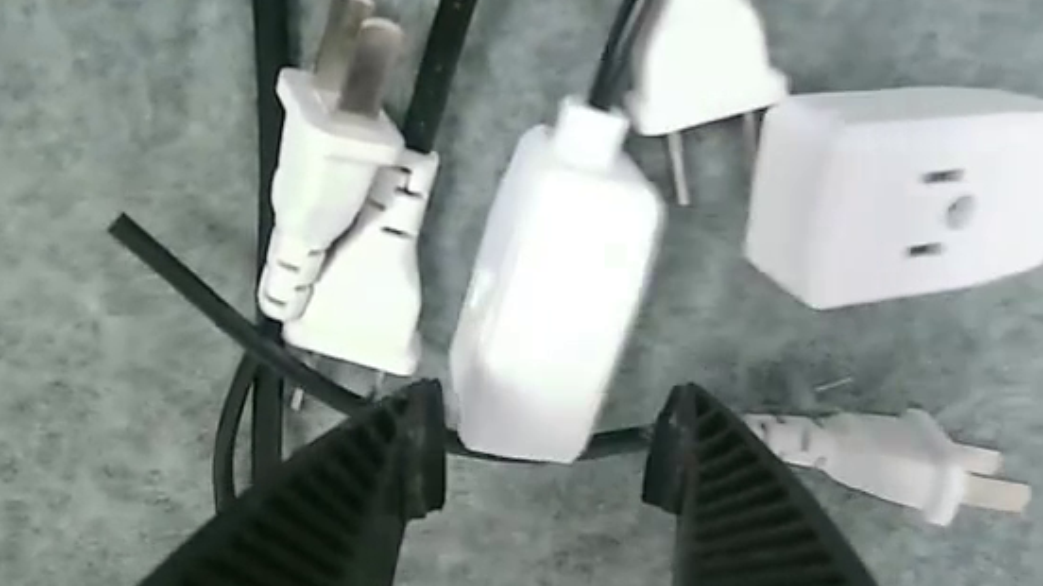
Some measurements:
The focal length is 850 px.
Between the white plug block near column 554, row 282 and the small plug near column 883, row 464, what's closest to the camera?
The white plug block.
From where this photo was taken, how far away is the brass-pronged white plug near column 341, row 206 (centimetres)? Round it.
Around 13 centimetres.
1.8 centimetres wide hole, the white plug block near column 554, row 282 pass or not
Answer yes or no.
No.
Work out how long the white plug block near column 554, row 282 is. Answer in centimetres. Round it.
Around 6 centimetres.
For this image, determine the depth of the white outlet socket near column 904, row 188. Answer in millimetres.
Around 128 millimetres.
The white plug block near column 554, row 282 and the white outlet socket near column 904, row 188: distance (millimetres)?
Around 54 millimetres.
